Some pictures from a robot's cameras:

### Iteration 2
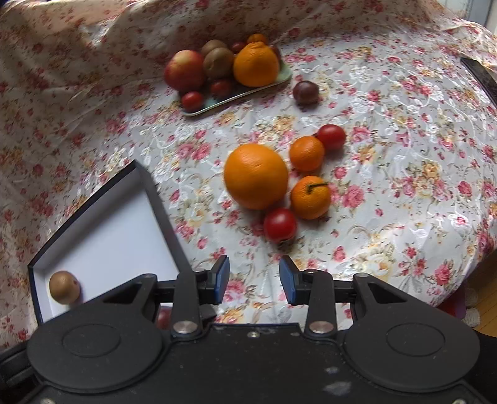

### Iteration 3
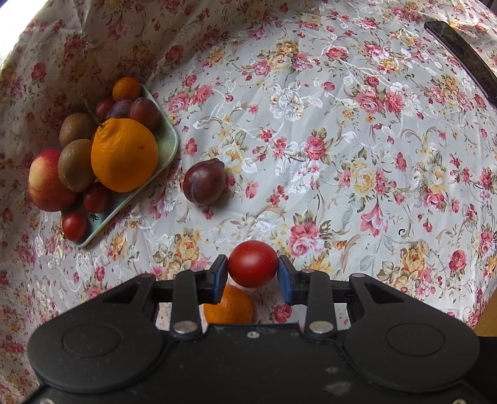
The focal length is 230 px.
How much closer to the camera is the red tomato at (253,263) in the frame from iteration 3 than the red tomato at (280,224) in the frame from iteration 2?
94mm
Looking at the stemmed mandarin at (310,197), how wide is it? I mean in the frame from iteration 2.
approximately 41mm
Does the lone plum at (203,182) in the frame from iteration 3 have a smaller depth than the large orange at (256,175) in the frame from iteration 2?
yes
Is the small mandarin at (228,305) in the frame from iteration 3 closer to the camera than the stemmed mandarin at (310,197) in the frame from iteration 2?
yes
